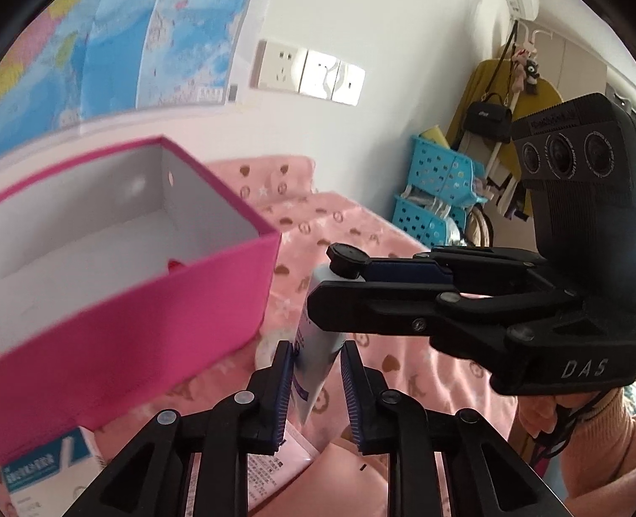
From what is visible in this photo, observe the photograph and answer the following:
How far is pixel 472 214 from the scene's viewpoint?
0.986m

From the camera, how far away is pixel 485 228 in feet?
3.360

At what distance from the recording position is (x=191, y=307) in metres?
0.121

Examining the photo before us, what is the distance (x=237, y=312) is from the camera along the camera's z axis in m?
0.158

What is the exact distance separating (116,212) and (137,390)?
23.7 cm

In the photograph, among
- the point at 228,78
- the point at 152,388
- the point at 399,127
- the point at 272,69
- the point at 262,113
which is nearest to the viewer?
the point at 152,388

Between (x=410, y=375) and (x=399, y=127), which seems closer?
(x=410, y=375)

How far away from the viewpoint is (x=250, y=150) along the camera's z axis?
15.33 inches

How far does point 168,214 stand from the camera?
29.0 cm

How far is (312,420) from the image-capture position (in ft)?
0.518

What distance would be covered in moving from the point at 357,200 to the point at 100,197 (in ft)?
1.998

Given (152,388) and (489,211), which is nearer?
(152,388)

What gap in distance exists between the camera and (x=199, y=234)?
0.233 m

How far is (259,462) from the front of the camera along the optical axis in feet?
0.374

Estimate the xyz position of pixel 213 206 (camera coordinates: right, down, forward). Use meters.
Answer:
(-0.084, -0.043, 0.196)

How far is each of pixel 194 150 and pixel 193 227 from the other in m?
0.160

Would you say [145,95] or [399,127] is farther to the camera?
[399,127]

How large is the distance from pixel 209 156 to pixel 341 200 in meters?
0.238

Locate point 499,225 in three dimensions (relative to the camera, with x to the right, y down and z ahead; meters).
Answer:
(0.914, -0.188, 1.071)

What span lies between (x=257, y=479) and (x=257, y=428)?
8.7 cm

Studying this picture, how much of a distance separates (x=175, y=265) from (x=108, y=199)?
0.465 feet

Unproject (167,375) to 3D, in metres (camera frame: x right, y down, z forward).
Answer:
(-0.099, 0.074, 0.136)

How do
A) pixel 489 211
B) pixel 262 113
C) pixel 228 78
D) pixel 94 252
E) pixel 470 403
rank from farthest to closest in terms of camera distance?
pixel 489 211
pixel 262 113
pixel 228 78
pixel 94 252
pixel 470 403
